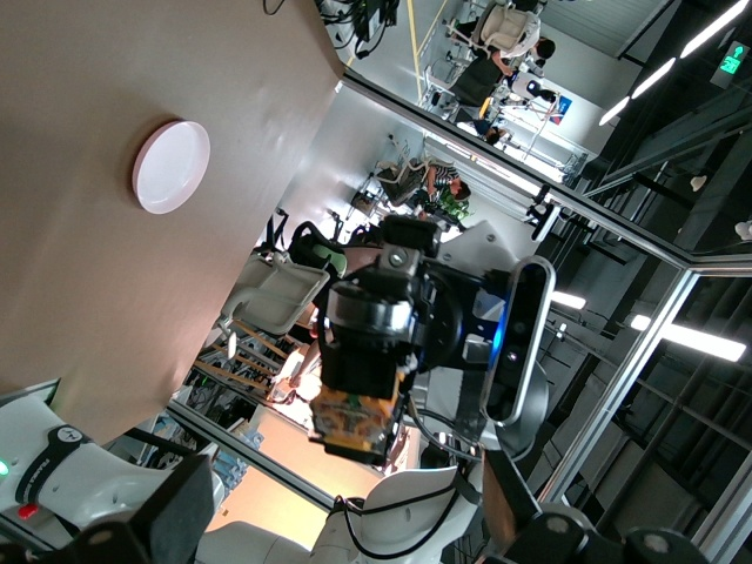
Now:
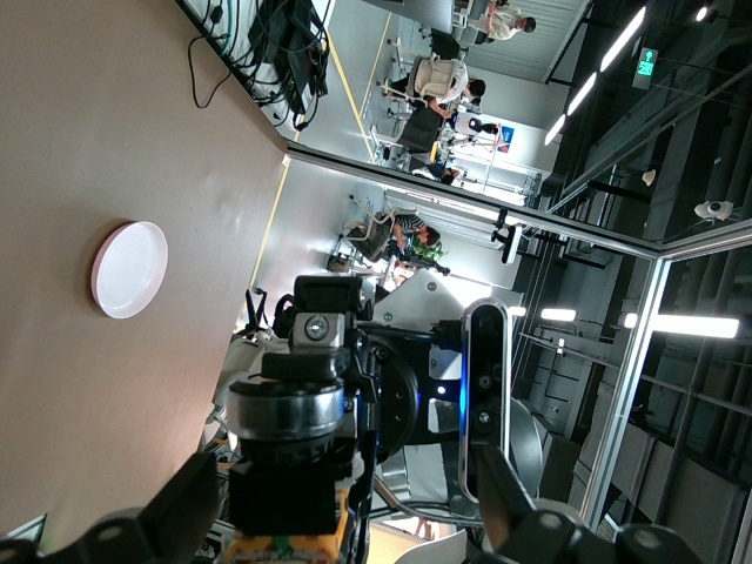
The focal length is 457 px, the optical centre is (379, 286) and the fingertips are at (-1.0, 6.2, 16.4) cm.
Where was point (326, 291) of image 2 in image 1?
[408, 230]
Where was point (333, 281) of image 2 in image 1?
[414, 223]
